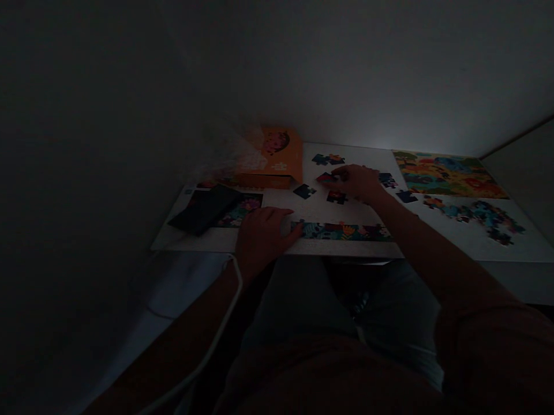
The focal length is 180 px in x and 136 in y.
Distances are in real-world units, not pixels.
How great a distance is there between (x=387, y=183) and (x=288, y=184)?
276 millimetres

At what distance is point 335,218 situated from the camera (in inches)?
15.37

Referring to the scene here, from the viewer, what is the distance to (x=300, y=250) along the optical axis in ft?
1.149

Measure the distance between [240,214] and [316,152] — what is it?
33.2 centimetres

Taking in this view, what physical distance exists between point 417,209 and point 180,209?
55.2cm

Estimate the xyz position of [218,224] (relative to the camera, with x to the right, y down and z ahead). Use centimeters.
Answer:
(-11.5, 4.6, 38.0)

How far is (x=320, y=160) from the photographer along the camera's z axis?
497 millimetres

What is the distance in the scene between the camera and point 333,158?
1.645 feet

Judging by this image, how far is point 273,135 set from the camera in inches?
17.81

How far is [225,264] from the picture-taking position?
13.10 inches

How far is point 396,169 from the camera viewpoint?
0.480 metres

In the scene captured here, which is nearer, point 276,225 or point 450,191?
point 276,225

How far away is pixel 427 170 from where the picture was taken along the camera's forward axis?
48.3cm

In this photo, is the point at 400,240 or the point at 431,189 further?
the point at 431,189

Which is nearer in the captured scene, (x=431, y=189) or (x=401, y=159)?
(x=431, y=189)

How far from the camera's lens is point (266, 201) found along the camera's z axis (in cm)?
41.8

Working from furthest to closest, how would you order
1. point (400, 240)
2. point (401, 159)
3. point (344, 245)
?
point (401, 159) → point (344, 245) → point (400, 240)

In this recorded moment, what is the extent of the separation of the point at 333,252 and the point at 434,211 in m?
0.307

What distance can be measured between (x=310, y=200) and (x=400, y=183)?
27.1 cm

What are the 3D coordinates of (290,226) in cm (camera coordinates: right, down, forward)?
(2.9, 5.2, 37.8)

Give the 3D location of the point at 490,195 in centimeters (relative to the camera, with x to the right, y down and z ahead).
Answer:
(60.6, -4.3, 43.0)

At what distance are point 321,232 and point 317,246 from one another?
1.58 inches

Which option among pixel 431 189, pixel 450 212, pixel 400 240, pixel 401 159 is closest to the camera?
pixel 400 240
